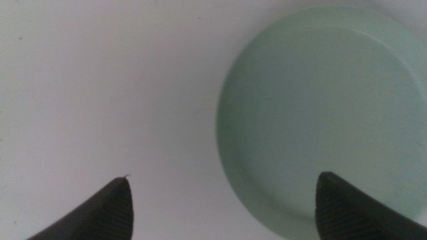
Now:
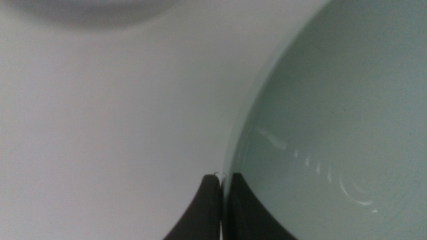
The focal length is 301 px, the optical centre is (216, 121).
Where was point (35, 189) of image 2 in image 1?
[209, 55]
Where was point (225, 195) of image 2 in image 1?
on the gripper
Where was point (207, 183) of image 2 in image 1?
on the gripper
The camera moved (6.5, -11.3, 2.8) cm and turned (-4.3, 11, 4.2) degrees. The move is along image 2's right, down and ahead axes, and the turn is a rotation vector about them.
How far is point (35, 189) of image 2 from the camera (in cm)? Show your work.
Same point in image 1: (209, 55)
Lens distortion: small
Corrected for the turn = (209, 55) rotated by (4.3, -11, -4.2) degrees = (144, 32)
Shift in y = 32 − 189 = -157 px
Pixels from centre = 32 − 121 = -89 px
Depth = (focal length × move down − pixels from centre × move ahead) / shift = (301 × (-11.3) − (-89) × 2.8) / (-157) = (-3401.3 − (-249.2)) / (-157) = -3152.1 / (-157) = 20.1 cm
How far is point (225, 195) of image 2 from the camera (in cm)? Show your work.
Same point in image 1: it moves with the camera, so can't triangulate
Depth ≈ 11.0 cm
